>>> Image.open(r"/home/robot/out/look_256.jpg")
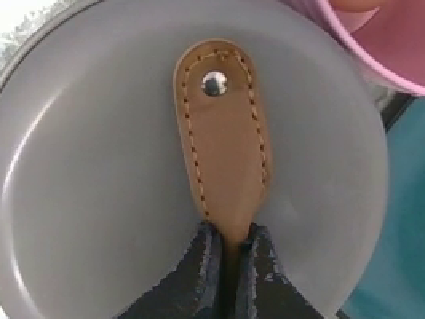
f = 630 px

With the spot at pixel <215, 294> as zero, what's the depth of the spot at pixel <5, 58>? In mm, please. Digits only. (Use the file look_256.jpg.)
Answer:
196
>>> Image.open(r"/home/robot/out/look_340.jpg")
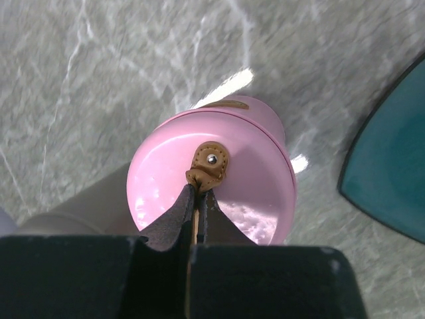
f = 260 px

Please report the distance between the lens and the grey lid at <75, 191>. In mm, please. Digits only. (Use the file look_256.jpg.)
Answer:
145
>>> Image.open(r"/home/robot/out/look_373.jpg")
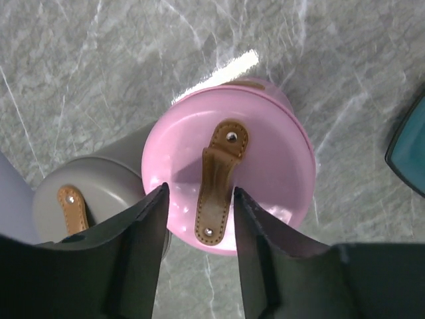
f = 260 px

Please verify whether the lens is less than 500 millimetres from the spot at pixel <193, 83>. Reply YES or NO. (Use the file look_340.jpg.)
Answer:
YES
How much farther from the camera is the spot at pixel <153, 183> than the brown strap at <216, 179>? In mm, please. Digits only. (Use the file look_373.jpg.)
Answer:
25
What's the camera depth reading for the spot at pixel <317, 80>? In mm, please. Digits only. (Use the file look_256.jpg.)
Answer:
146
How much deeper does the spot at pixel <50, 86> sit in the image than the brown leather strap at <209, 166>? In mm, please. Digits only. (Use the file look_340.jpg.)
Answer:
194
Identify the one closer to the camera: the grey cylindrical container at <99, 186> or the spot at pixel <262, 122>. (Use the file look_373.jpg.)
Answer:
spot at pixel <262, 122>
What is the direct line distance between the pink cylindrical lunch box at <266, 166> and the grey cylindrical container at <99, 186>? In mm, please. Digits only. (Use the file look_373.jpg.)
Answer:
109
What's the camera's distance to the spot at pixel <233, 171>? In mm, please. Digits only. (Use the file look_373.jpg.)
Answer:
147
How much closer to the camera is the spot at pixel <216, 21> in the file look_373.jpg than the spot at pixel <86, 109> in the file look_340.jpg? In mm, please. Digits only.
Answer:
66
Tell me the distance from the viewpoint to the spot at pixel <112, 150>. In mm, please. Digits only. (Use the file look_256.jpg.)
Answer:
143
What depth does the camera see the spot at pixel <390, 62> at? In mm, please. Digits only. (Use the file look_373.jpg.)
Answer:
249
